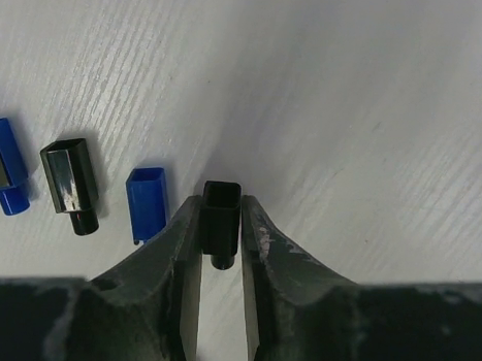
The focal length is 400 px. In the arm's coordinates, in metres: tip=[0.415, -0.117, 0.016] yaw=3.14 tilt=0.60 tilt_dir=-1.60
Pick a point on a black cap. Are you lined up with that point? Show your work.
Black cap: at (221, 200)
Going straight down, the gripper lands at: (220, 204)
Gap right in the picture ≈ 0.001 m
Gap up in the picture ≈ 0.007 m
Picture right, in the arm's axes = (cos(yaw), sin(yaw)) = (cos(3.14), sin(3.14)) = (-1.000, 0.002)
Picture up, in the arm's axes = (-sin(yaw), cos(yaw)) = (-0.002, -1.000)
Move = gap right * picture right + gap up * picture up = 0.001 * (-1.000, 0.002) + 0.007 * (-0.002, -1.000) = (-0.001, -0.007) m
Target = tip + move = (0.415, -0.117) + (-0.001, -0.007) = (0.414, -0.124) m
Length of the move = sqrt((-0.001)^2 + (-0.007)^2) = 0.007 m
Lined up (within 0.02 m)? 0.007 < 0.02, so yes
